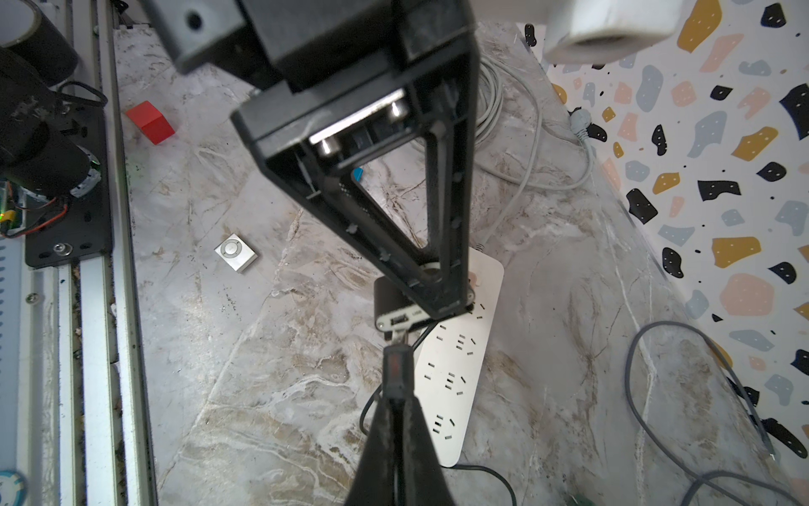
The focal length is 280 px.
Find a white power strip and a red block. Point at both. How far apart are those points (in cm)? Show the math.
White power strip: at (451, 352), depth ≈ 32.5 cm
Red block: at (144, 113), depth ≈ 35.2 cm
Gap across the image ≈ 46.1 cm
Depth gap = 35.2 - 32.5 = 2.7 cm
Distance = √(gap across the image² + depth gap²) = √(46.1² + 2.7²) = 46.2 cm
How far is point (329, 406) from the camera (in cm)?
31.1
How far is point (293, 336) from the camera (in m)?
0.327
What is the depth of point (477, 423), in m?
0.332
